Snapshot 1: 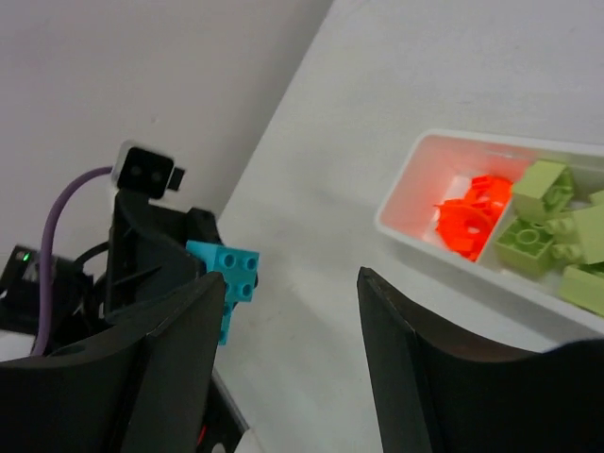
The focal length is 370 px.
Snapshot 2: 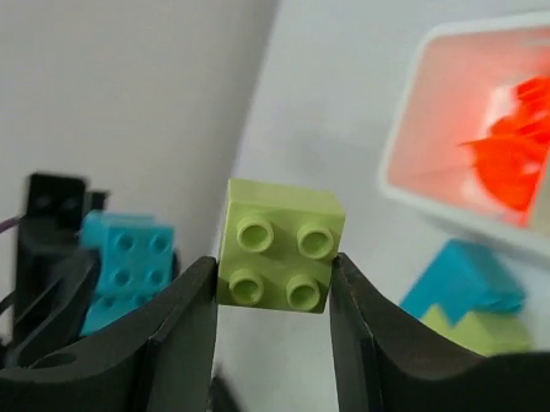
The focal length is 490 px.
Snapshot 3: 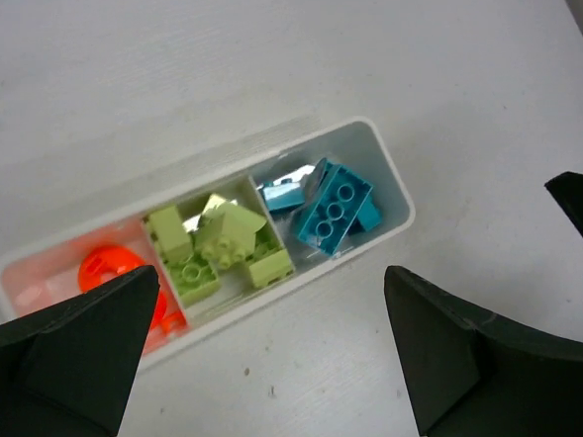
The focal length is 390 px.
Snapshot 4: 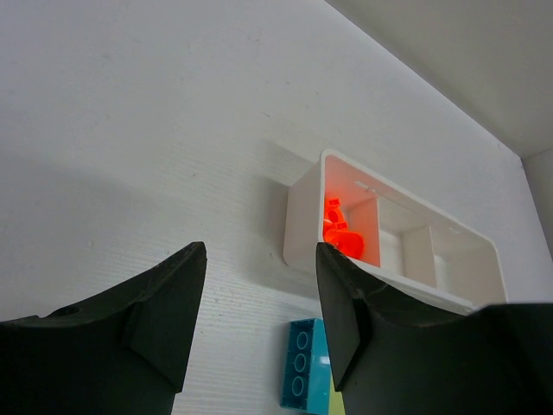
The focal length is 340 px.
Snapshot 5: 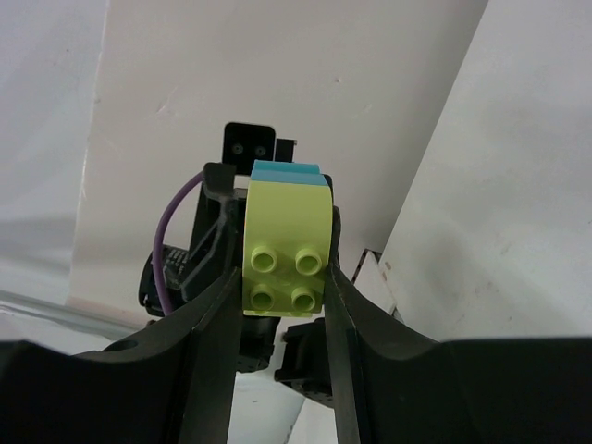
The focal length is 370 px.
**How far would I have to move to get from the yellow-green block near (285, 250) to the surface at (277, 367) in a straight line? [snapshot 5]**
31.9 cm

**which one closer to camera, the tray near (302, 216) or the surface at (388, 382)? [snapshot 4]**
the surface at (388, 382)

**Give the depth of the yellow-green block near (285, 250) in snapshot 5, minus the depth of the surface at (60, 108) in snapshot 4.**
-9.8 cm

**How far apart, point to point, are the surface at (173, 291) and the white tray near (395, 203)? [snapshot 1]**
19.4 cm

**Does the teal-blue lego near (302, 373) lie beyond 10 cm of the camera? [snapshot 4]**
yes

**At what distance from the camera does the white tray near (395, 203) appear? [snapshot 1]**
32.1 cm

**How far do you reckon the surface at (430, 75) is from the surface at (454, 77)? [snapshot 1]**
3.6 cm

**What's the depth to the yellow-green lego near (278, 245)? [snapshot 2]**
12.9 cm

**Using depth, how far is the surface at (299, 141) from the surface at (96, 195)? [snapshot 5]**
38.1 cm

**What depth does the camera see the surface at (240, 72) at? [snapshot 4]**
34.5 cm

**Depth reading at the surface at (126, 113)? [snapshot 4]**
25.8 cm

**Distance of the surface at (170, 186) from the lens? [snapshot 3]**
32.0 cm

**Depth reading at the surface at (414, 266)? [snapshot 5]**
50.8 cm

